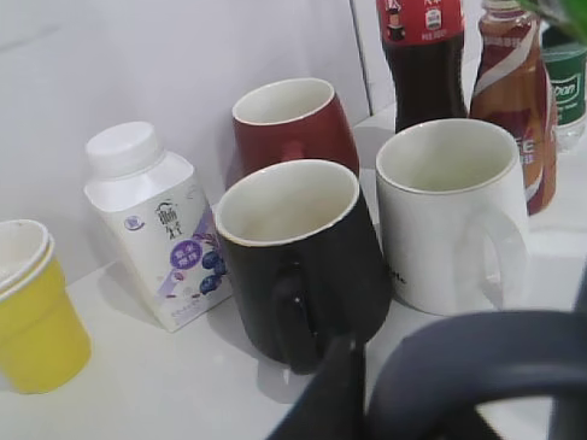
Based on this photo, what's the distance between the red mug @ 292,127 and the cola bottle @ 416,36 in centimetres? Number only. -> 10.9
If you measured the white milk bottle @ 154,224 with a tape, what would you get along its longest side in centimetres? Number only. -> 12.9
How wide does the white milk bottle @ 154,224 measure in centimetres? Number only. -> 5.7
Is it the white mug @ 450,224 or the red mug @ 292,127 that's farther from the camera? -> red mug
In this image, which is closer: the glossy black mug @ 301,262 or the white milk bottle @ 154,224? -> glossy black mug
